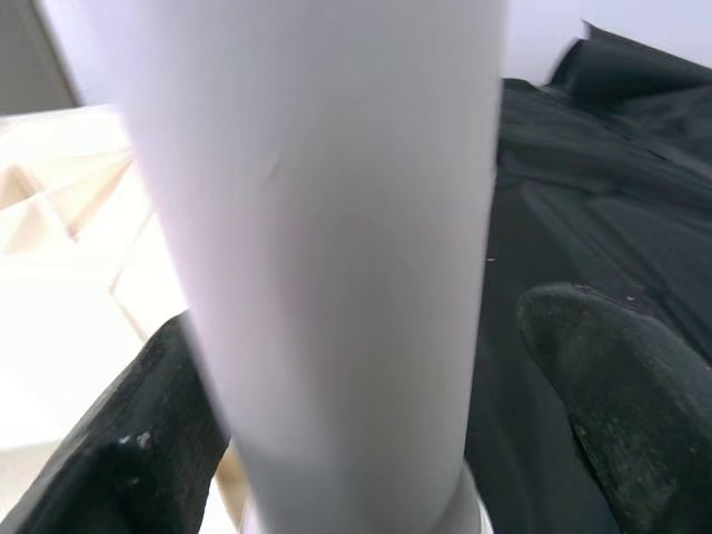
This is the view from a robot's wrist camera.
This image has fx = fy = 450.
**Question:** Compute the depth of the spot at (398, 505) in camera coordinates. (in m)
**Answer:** The spot at (398, 505) sits about 0.067 metres away.

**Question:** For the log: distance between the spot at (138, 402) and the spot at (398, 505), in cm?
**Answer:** 4.0 centimetres

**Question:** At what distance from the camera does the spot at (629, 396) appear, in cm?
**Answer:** I'd estimate 6.5 centimetres.

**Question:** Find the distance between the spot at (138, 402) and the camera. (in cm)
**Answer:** 6.1 centimetres, roughly.

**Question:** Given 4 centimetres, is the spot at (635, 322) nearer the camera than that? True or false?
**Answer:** False.

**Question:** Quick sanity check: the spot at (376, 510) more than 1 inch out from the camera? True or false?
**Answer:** True.

